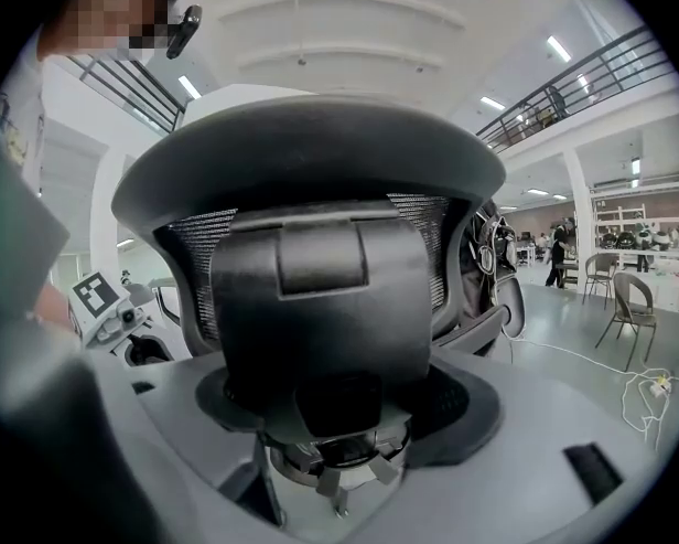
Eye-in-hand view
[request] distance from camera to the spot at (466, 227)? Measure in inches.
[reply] Approximately 37.7in.
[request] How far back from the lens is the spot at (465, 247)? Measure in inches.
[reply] Approximately 40.4in.
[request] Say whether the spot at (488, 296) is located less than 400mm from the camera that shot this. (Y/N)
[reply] N.
